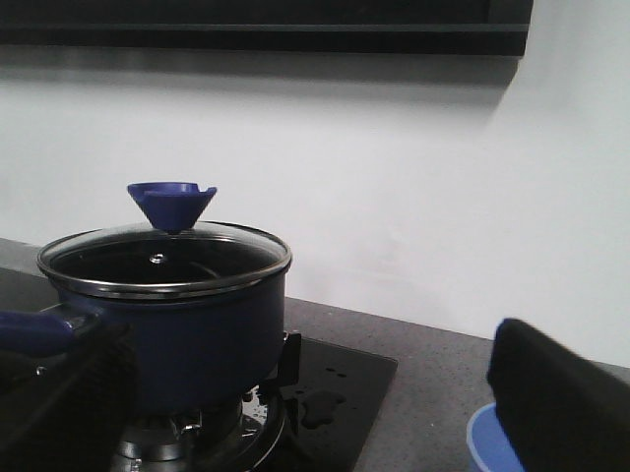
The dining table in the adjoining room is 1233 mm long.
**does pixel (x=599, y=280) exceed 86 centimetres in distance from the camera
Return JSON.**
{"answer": false}

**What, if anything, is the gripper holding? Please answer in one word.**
Nothing

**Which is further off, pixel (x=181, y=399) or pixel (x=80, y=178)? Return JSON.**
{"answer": "pixel (x=80, y=178)"}

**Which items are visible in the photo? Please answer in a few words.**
Pot with glass lid, stove, countertop, blue objects, gripper fingers.

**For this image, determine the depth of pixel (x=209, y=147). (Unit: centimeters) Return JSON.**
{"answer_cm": 63.6}

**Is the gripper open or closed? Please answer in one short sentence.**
The gripper is open.

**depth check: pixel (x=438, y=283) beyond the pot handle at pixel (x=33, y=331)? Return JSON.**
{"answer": true}

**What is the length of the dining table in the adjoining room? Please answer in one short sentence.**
The dining table is 1233 mm long.

